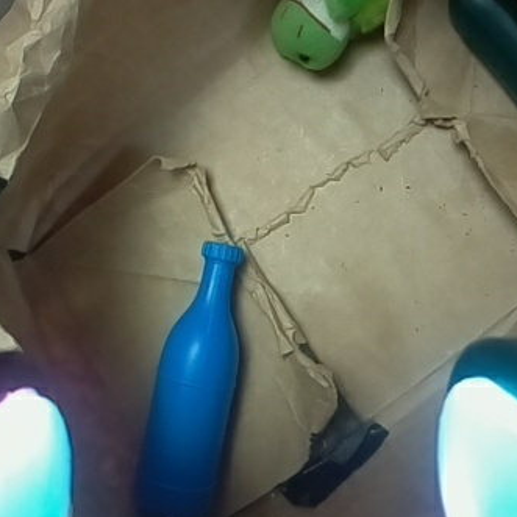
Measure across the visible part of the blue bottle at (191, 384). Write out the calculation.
True size ≈ 3.3 cm
Edges: (156, 378), (236, 393)
Size in pixels = √((236 - 156)² + (393 - 378)²) = 81 px
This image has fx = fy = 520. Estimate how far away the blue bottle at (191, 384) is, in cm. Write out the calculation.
Depth = focal length × true size / size in pixels = 520 × 3.3 / 81 = 21.2 cm
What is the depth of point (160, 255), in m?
0.24
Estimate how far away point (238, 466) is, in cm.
21.9
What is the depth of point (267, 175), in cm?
23.7
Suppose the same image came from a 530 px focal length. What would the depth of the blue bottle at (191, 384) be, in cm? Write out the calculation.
Depth = focal length × true size / size in pixels = 530 × 3.3 / 81 = 21.6 cm
